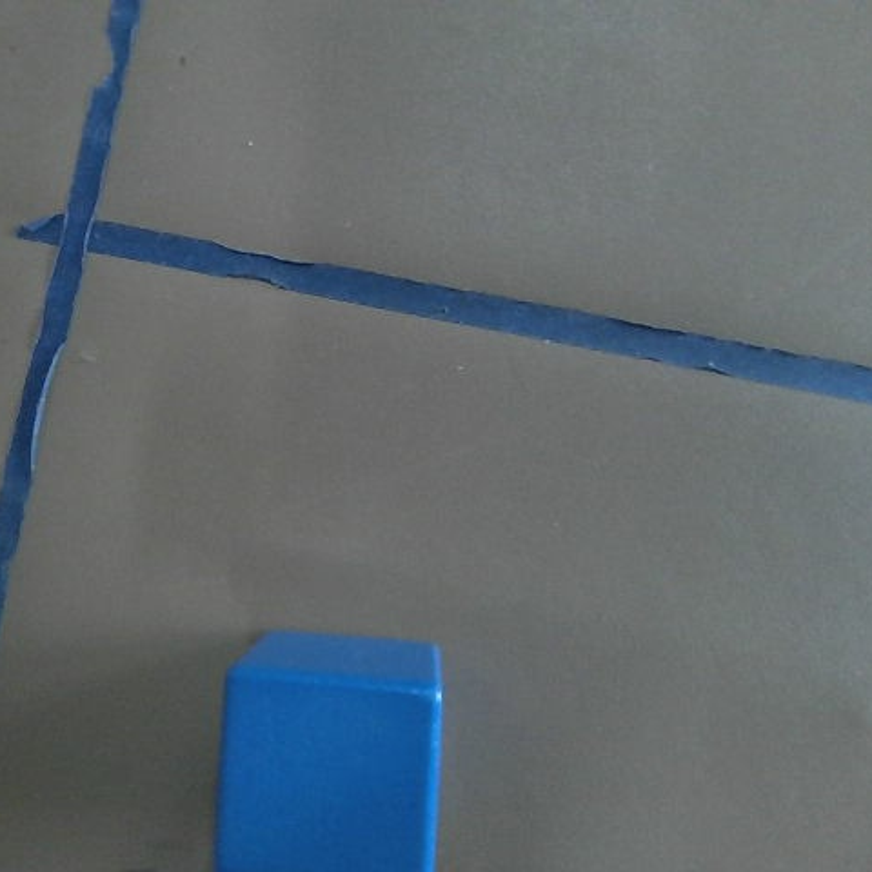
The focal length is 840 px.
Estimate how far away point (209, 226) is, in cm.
25.2
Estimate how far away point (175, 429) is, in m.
0.250
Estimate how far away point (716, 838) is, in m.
0.230
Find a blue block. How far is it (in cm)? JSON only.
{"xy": [329, 789], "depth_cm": 19.2}
